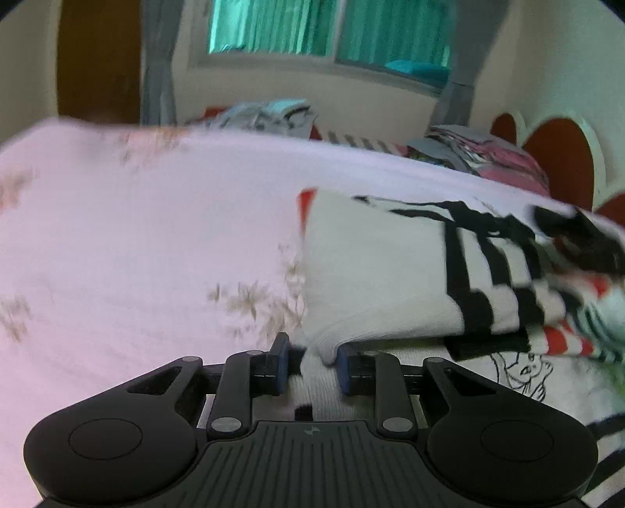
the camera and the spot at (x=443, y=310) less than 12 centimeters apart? No
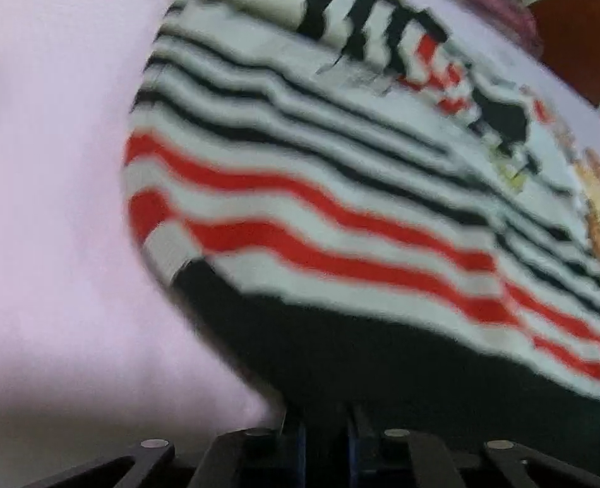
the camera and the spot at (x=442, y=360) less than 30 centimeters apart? Yes
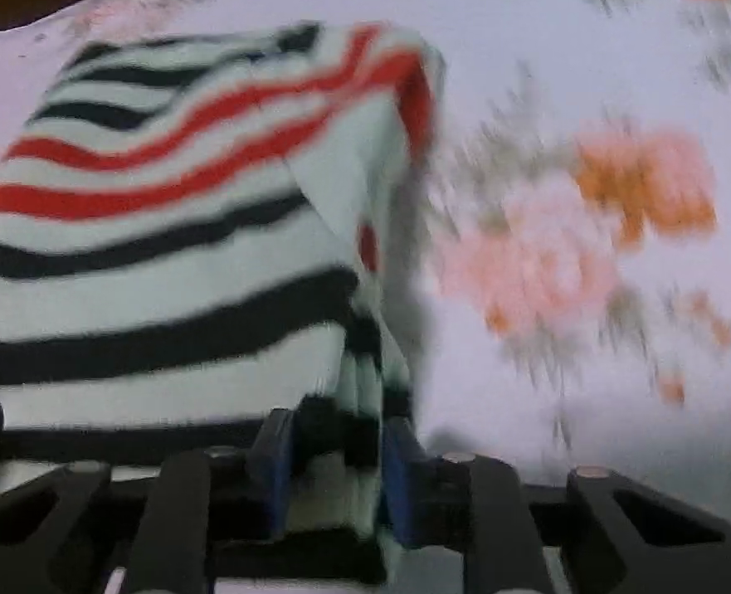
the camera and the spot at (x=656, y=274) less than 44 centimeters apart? Yes
